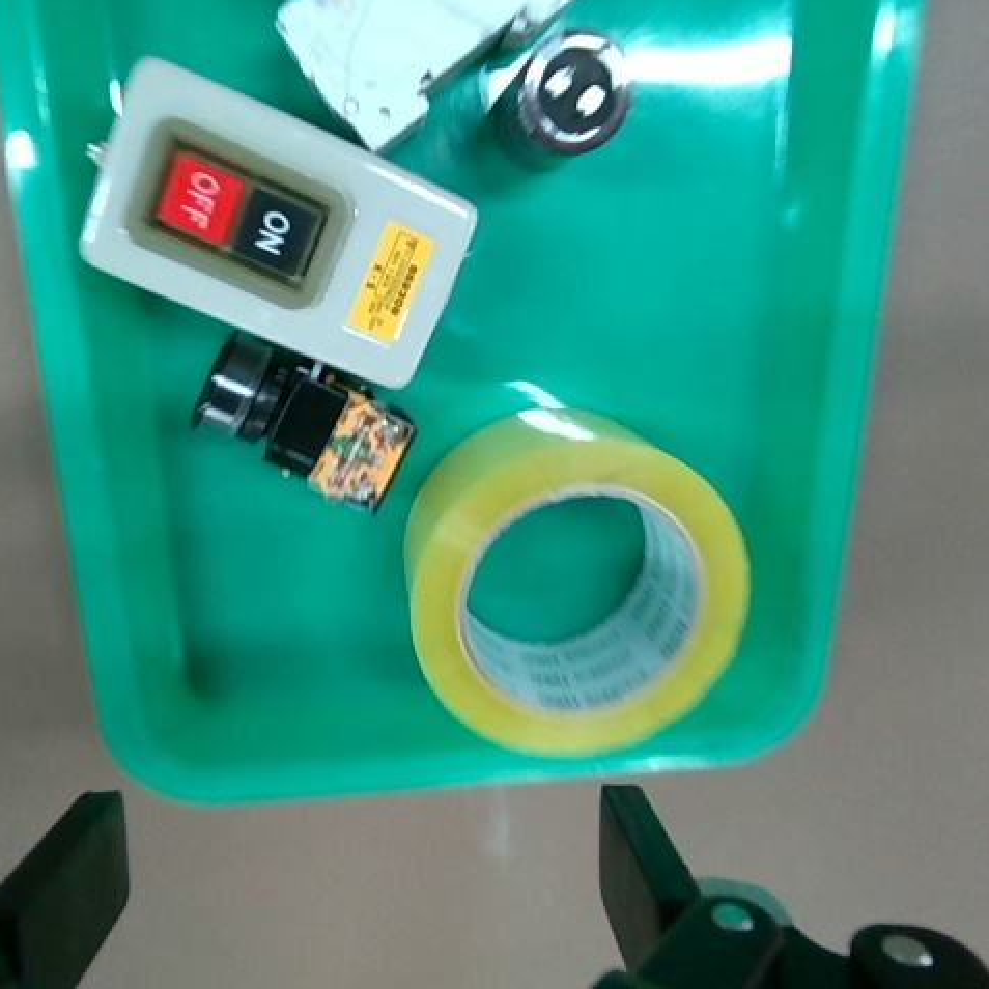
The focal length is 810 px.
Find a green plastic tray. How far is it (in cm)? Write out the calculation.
Position in the image: (108, 598)
Endpoints: (44, 399), (867, 399)
Size in pixels = 867 - 44 = 823 px
Actual size ≈ 26.3 cm
Depth = focal length · actual size / size in pixels = 810 · 26.3 / 823 = 25.9 cm
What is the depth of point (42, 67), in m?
0.214
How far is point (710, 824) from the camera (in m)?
0.353
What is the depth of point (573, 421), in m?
0.270
